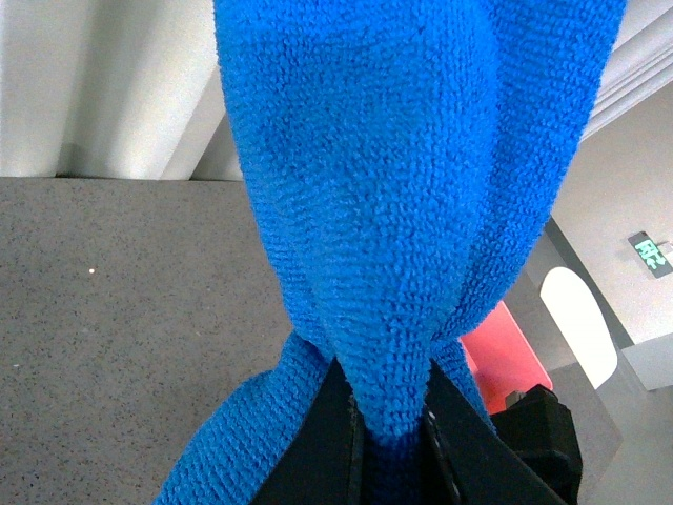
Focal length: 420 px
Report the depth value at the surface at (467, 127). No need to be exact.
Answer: 3 in
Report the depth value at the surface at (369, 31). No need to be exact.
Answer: 3 in
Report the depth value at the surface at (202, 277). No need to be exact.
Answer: 20 in
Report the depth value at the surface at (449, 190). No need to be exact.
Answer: 3 in
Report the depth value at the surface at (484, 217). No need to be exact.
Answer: 3 in
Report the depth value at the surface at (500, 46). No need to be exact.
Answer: 3 in
